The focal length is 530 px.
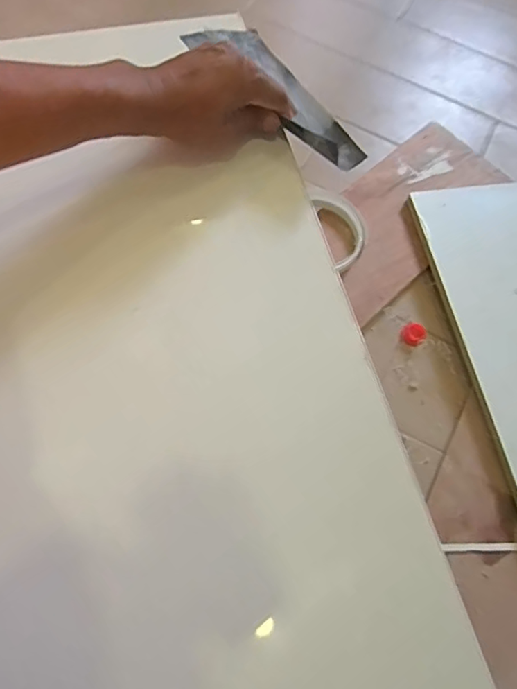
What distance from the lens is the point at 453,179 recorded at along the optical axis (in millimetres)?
1121

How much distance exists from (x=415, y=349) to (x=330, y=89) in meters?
0.68

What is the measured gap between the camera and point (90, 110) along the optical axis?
37.4 cm

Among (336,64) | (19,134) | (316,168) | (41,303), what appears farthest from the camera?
(336,64)

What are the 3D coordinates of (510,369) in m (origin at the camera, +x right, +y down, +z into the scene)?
(0.493, 0.049, 1.033)

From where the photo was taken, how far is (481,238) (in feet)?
3.37

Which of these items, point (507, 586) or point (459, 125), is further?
point (459, 125)

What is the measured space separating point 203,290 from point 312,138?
0.572 feet

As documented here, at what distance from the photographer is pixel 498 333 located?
1.05 metres

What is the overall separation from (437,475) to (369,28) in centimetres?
109.3

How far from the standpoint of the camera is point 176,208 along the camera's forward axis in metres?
0.46

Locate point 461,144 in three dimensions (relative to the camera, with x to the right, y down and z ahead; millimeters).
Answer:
(445, -439, 1159)

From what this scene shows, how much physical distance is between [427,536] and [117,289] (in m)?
0.30

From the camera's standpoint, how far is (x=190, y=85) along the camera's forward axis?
408 millimetres

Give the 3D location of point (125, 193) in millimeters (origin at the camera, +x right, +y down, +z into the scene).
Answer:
(-117, -133, 464)

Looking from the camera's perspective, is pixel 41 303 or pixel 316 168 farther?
pixel 316 168

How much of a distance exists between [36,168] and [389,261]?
2.334 ft

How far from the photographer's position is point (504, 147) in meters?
1.22

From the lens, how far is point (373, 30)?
130.5 cm

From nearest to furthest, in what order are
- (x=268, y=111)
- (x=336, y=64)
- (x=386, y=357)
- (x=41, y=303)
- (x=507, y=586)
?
(x=41, y=303)
(x=268, y=111)
(x=507, y=586)
(x=386, y=357)
(x=336, y=64)

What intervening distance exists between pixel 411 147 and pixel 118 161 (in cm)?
84.2

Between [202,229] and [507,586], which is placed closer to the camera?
[202,229]

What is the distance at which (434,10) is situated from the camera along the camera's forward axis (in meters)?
1.38
